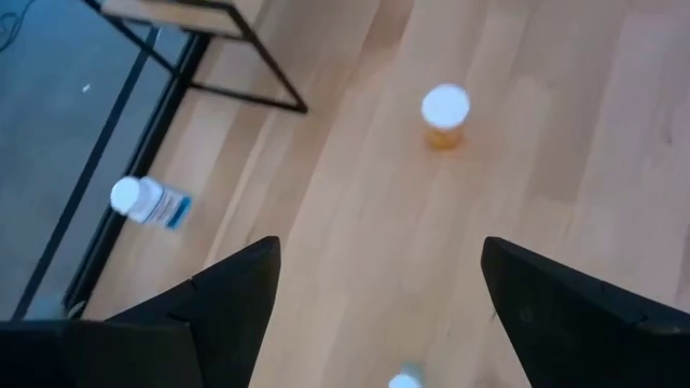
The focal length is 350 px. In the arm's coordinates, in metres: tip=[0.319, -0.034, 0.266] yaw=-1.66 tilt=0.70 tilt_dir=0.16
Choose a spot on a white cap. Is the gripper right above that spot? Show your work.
White cap: pixel (446, 100)
Where the gripper would land: (412, 299)
Error right in the picture: about 0.047 m
Error up in the picture: about 0.183 m
Picture right, in the arm's axes = (cos(yaw), sin(yaw)) = (cos(-1.66), sin(-1.66)) = (-0.089, -0.996)
Picture up, in the arm's axes = (-sin(yaw), cos(yaw)) = (0.996, -0.089)
Move = error right * picture right + error up * picture up = 0.047 * (-0.089, -0.996) + 0.183 * (0.996, -0.089) = (0.178, -0.063) m
New position = tip + move = (0.319, -0.034) + (0.178, -0.063) = (0.497, -0.097) m
Length of the move = sqrt(0.178^2 + (-0.063)^2) = 0.189 m
Lined up (within 0.02 m)? 0.189 >= 0.02, so no
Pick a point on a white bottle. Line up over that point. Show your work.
White bottle: pixel (147, 201)
Where the gripper would land: (412, 299)
Error right in the picture: about -0.293 m
Error up in the picture: about 0.107 m
Picture right, in the arm's axes = (cos(yaw), sin(yaw)) = (cos(-1.66), sin(-1.66)) = (-0.089, -0.996)
Picture up, in the arm's axes = (-sin(yaw), cos(yaw)) = (0.996, -0.089)
Move = error right * picture right + error up * picture up = -0.293 * (-0.089, -0.996) + 0.107 * (0.996, -0.089) = (0.133, 0.282) m
New position = tip + move = (0.319, -0.034) + (0.133, 0.282) = (0.452, 0.248) m
Length of the move = sqrt(0.133^2 + 0.282^2) = 0.312 m
Lined up before the move (within 0.02 m)? 0.312 >= 0.02, so no
